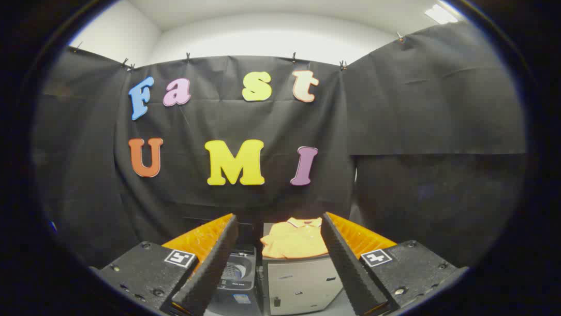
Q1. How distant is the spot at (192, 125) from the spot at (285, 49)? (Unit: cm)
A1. 96.8 centimetres

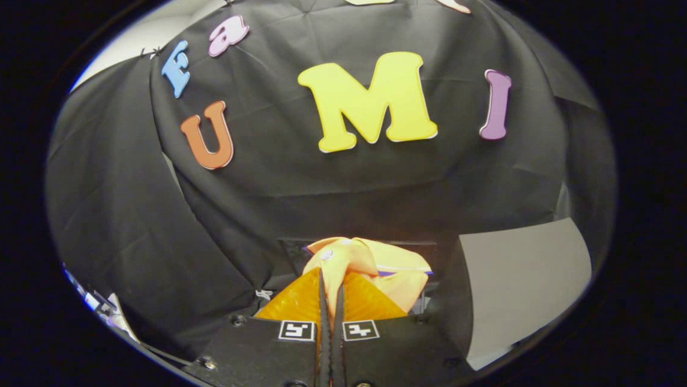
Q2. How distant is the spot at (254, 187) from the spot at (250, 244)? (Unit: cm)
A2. 46.9 centimetres

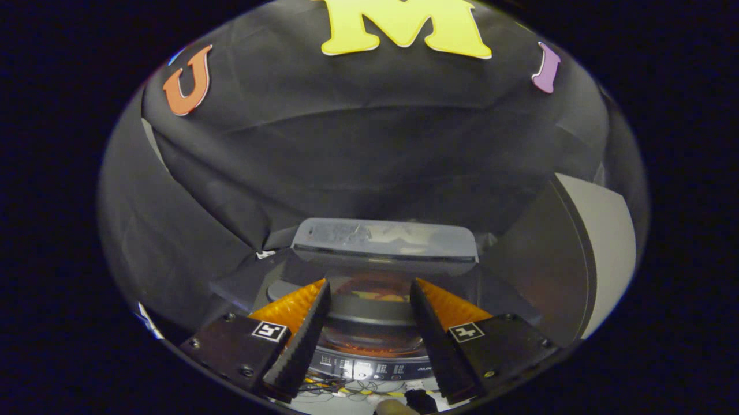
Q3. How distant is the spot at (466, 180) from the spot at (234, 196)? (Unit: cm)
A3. 98.9 centimetres

